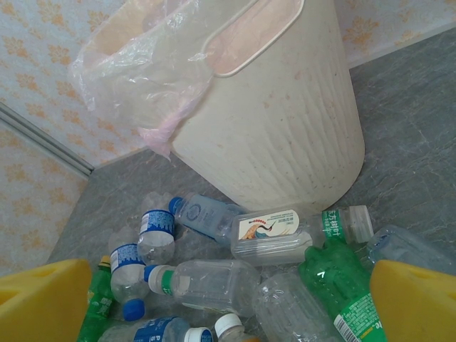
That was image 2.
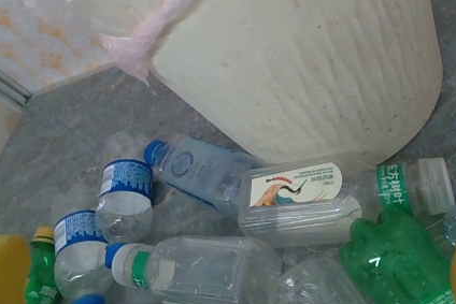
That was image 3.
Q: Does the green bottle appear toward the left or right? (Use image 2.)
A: right
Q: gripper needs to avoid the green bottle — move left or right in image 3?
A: left
